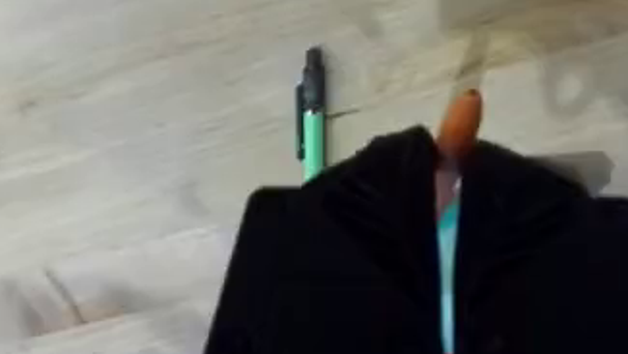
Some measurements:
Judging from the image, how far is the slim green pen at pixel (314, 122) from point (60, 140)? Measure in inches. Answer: 6.1
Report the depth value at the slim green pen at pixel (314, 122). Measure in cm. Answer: 38.3
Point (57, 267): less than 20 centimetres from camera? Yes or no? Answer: no
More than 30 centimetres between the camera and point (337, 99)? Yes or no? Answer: yes
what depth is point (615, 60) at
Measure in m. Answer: 0.332
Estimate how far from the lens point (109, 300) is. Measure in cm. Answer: 49.0
